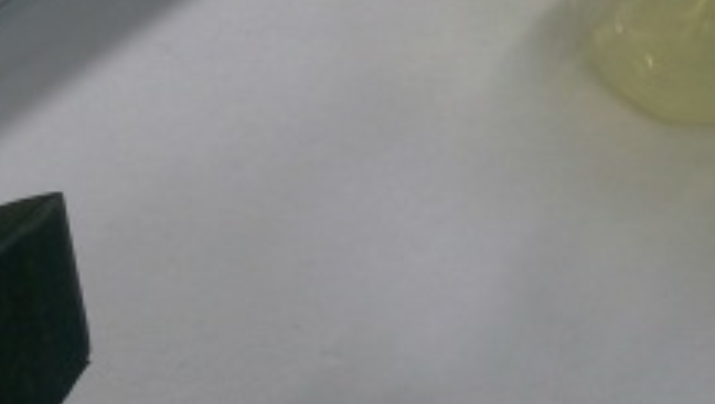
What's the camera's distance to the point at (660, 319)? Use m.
The camera is 0.148 m from the point at (660, 319).
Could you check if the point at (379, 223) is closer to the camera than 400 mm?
yes
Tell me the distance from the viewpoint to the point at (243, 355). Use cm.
14.8 cm.
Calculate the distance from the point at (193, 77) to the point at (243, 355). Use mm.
Somewhere around 81 mm.
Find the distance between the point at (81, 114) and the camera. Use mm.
Approximately 188 mm.
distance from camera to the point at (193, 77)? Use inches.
That's 7.6 in.
